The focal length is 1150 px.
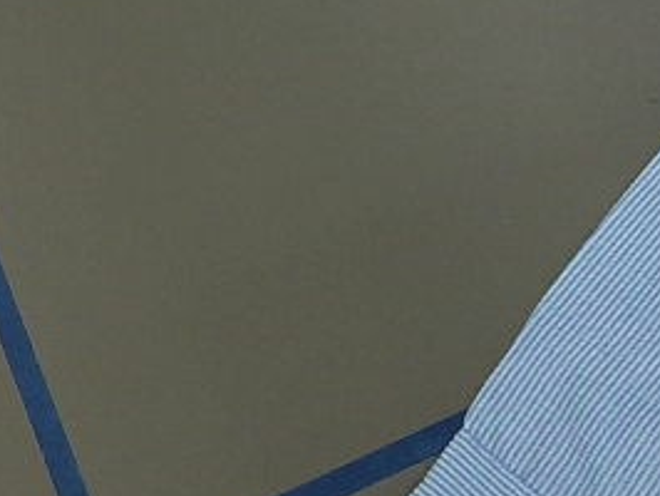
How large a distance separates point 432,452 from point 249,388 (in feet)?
0.22

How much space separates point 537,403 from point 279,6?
179 mm

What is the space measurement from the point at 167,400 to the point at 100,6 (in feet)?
0.51

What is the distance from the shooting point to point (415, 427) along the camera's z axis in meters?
0.42

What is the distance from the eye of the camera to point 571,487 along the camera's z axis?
0.41 m

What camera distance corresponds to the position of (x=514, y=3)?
0.46m

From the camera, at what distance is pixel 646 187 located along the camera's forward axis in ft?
1.45

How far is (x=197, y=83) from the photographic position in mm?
442

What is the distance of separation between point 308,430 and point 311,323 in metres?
0.04

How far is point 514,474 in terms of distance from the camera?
415 millimetres

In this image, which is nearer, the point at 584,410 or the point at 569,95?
the point at 584,410

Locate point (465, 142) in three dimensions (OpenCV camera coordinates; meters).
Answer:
(0.051, -0.040, 0.442)

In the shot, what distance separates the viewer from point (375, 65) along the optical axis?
447 mm

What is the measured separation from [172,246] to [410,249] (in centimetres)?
8.8

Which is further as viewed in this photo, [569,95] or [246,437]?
[569,95]

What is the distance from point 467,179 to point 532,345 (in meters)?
0.07

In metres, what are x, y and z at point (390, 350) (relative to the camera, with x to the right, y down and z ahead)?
(0.022, 0.037, 0.424)

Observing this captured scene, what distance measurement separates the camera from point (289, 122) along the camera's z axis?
1.444 feet

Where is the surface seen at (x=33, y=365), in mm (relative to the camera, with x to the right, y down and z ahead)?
(-107, 42, 416)

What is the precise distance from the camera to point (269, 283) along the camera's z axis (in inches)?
16.82
